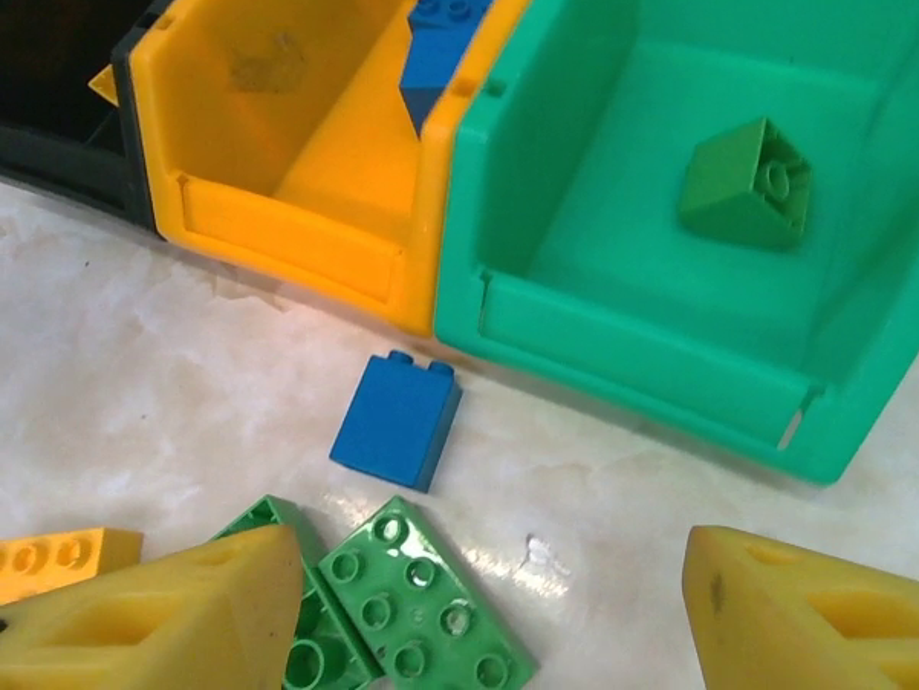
Q: So how far away from us is the green bin at (x=642, y=361) in this picture? Answer in m.
A: 0.165 m
Q: left or right for the green bin at (x=642, y=361)
A: right
